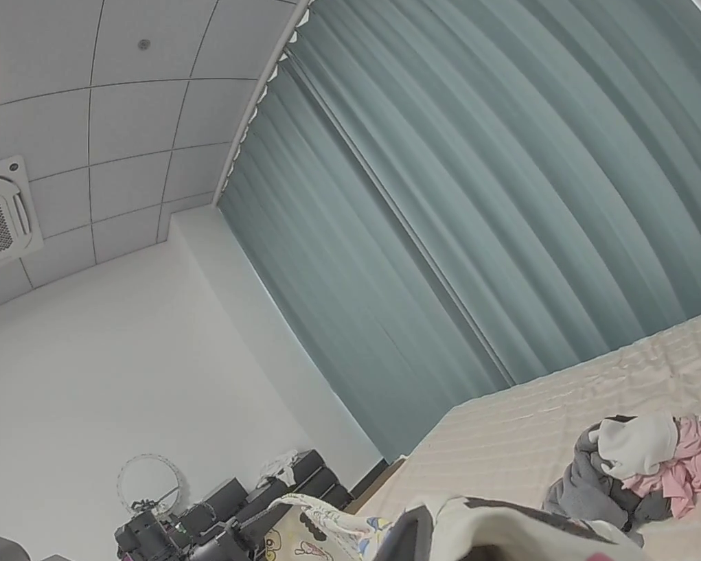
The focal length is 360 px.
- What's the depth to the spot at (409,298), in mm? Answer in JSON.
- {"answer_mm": 2119}
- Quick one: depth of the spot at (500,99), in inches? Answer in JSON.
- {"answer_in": 55.2}
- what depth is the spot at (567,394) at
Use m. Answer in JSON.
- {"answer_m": 1.079}
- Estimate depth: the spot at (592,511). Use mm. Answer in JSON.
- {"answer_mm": 429}
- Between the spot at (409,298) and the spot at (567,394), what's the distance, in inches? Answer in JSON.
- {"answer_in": 45.7}
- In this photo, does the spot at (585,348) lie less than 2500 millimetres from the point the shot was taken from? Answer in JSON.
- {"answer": true}
